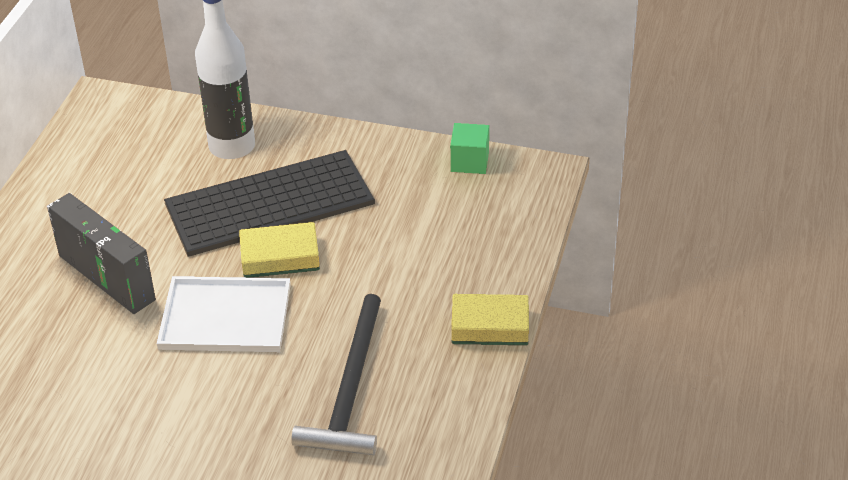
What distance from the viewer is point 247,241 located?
2.324m

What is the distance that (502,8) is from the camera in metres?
2.791

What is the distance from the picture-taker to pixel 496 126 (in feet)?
9.772

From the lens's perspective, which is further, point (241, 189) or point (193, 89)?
point (193, 89)

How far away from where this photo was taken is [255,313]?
2.257m

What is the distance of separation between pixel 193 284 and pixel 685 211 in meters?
1.495

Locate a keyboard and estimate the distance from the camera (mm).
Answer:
(268, 201), 2412 mm

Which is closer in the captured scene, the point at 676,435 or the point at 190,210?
the point at 190,210

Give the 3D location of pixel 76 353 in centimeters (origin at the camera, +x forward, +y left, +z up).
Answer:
(221.0, 49.1, -16.0)

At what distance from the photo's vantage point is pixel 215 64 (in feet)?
7.827

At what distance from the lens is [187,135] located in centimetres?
256.0

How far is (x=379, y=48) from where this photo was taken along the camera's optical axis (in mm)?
2928

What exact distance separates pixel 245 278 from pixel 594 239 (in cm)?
101.1

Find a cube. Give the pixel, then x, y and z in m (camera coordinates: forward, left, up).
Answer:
(469,148), at (2.442, -0.071, 0.143)

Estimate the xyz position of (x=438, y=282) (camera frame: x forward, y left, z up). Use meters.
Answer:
(2.300, -0.021, -0.062)

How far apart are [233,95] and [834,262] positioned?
59.62 inches

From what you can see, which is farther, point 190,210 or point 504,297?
point 190,210

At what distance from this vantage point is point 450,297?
2277mm

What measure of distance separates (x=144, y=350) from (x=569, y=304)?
1.250 meters
